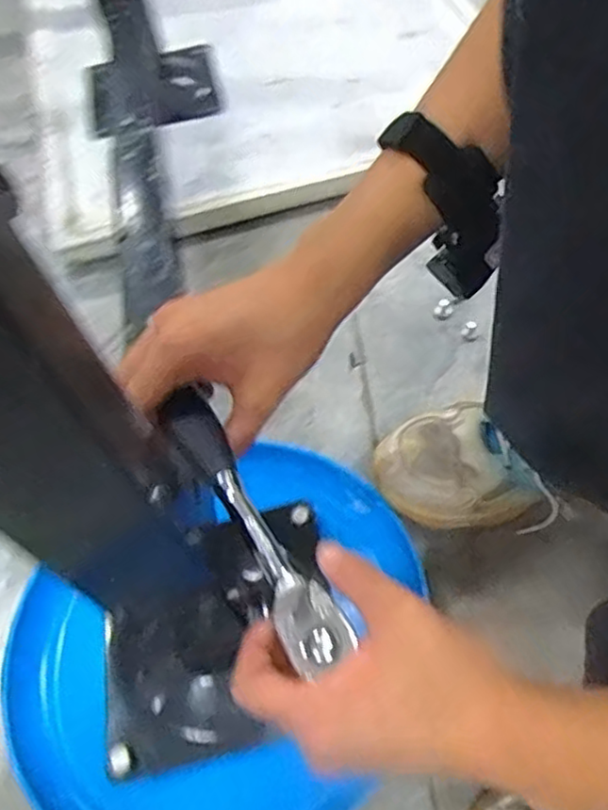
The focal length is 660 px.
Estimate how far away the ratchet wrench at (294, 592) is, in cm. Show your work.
Opposite edges: (180, 388), (331, 665)
True span parallel to the image plane: about 15.4 cm
Span in pixels = sqrt((331 - 180)^2 + (665 - 388)^2) = 315 px
Distance from the camera = focal length * true span / span in pixels = 660 * 15.4 / 315 = 32.3 cm
